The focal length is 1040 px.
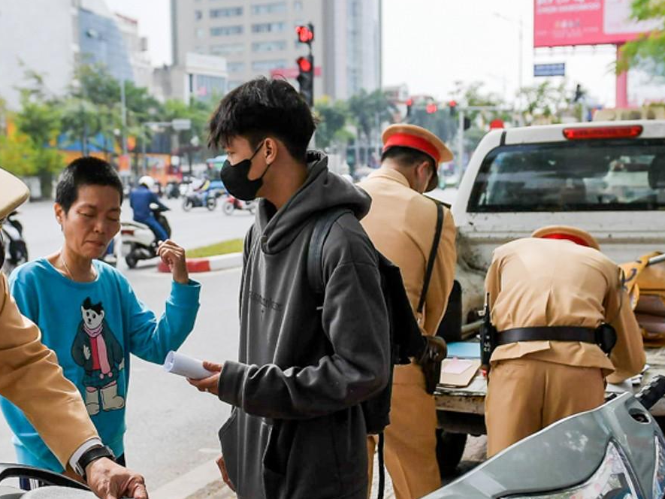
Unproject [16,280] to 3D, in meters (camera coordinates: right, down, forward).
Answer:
(-0.99, 0.10, 3.26)

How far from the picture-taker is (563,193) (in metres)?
6.11

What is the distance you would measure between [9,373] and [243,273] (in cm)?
69

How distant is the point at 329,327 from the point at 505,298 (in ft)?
4.89

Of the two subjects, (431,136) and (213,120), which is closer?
(213,120)

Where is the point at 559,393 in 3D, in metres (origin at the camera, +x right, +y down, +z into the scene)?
(0.79, 0.50, 3.64)

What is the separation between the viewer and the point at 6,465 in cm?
241

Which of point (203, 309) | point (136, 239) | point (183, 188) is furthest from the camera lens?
point (183, 188)

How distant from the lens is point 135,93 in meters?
75.2

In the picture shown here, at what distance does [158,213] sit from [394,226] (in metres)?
14.8

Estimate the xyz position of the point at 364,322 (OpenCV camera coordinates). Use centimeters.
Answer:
(7, 17, 241)

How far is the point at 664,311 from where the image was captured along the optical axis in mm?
5360

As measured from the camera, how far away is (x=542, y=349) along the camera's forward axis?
3.61m

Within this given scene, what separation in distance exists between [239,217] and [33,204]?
15.2 metres

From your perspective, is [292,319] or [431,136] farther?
[431,136]

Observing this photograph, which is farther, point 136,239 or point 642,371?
point 136,239

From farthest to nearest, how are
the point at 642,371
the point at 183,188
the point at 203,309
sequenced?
the point at 183,188
the point at 203,309
the point at 642,371

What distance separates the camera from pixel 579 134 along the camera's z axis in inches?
233

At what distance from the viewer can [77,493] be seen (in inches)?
89.1

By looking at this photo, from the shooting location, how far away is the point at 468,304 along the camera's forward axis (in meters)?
5.75

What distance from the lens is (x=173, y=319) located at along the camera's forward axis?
3336 mm

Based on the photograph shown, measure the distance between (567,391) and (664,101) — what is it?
23250 mm

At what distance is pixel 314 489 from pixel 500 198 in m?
3.91
